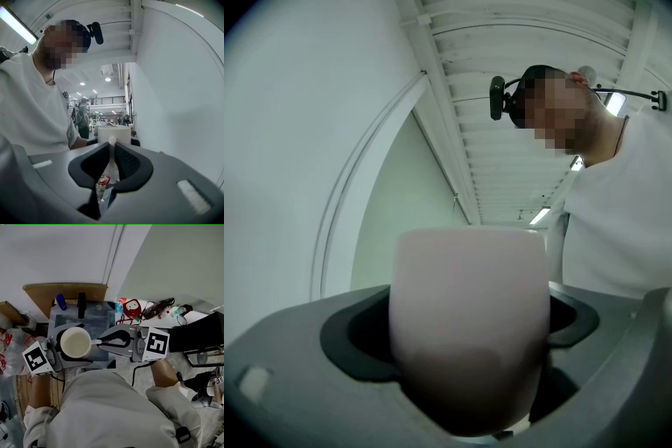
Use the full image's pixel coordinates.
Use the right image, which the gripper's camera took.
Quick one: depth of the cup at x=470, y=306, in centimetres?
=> approximately 6.2 centimetres
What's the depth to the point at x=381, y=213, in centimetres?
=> approximately 81.1 centimetres
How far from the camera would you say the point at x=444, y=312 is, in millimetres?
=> approximately 64 millimetres
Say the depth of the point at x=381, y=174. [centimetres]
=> approximately 79.5 centimetres
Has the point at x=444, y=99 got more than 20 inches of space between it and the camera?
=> yep
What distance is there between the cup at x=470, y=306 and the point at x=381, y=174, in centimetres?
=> approximately 92.9 centimetres
